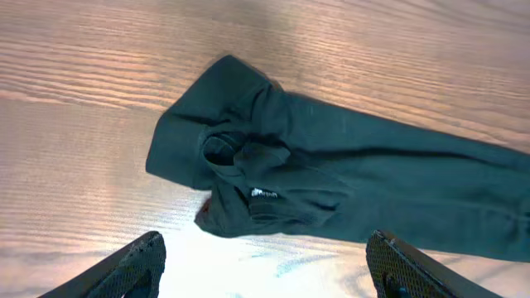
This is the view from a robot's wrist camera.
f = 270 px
Distance from the fingertips to the fabric at 315,169: 289 millimetres.
